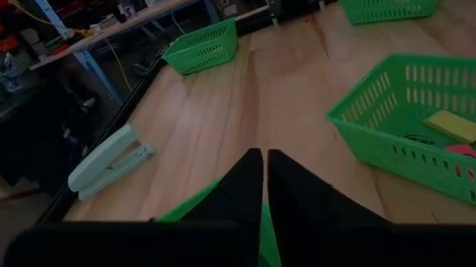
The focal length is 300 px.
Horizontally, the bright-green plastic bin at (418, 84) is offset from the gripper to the right.
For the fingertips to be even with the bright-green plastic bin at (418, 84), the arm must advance 189 mm.
